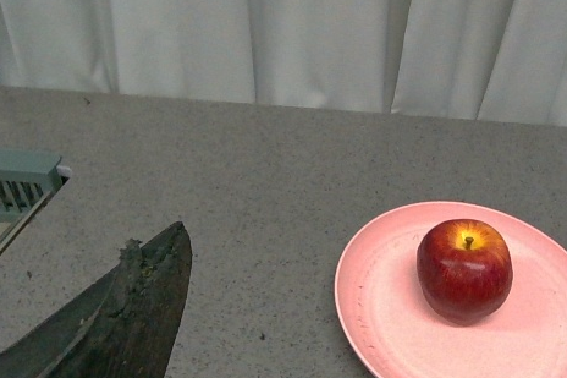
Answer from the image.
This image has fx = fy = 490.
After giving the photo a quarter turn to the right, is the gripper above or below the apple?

Above.

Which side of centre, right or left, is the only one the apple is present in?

Right.

